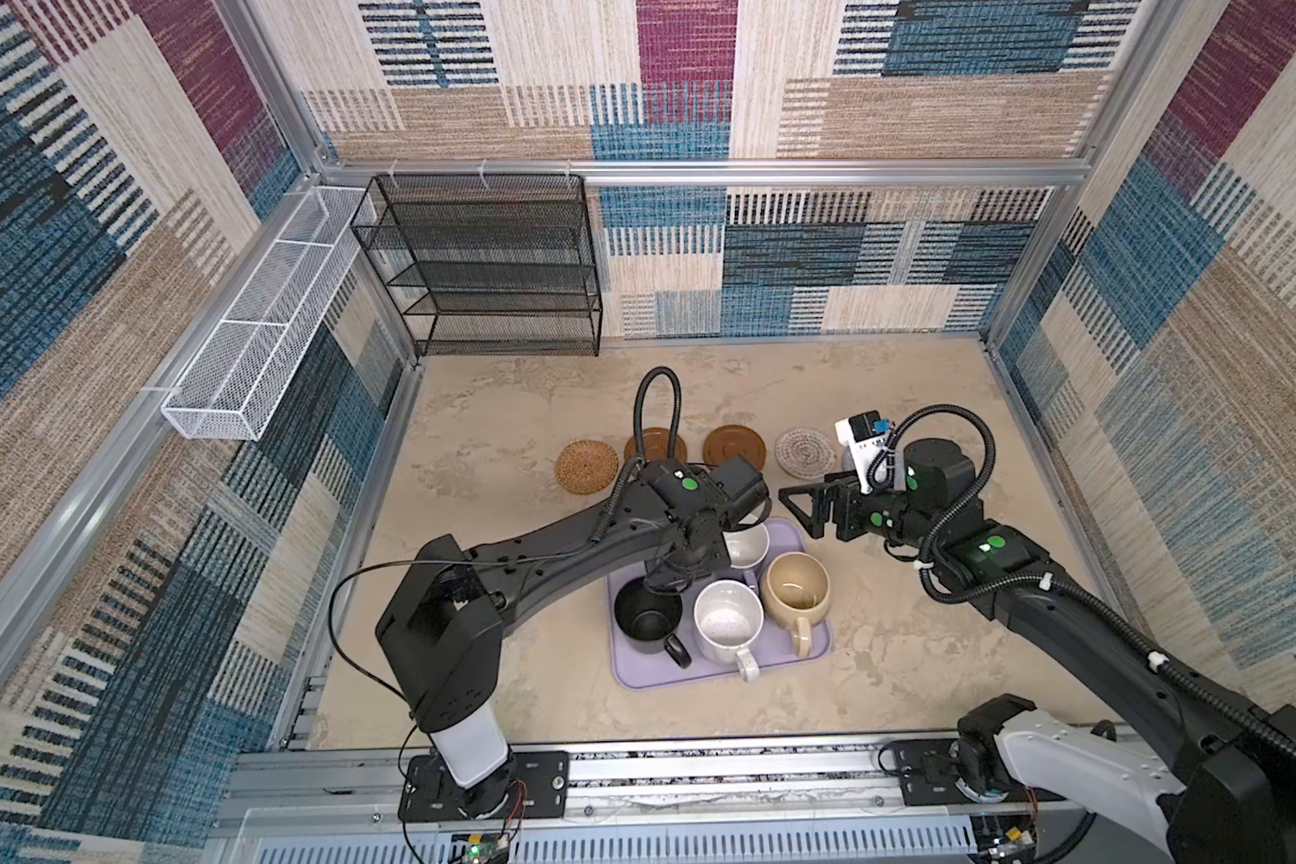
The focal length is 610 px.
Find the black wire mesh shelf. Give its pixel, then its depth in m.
(468, 260), 1.111 m
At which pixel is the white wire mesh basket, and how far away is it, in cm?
(246, 362), 73.8 cm
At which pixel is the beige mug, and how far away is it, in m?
(796, 585), 0.893 m
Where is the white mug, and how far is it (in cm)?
(728, 615), 86.6 cm
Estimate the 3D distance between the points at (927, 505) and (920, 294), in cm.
67.7
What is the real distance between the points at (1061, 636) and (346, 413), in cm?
105.2
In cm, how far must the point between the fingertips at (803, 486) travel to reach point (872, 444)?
12.7
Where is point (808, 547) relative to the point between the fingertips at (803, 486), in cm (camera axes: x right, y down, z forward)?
3.6, 11.3, 13.8
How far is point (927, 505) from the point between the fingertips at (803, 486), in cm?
19.4
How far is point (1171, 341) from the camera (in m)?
0.819
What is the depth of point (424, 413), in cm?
112.6
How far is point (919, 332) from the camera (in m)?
1.271
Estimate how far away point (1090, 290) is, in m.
0.979
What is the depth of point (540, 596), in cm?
48.4
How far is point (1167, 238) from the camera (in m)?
0.814
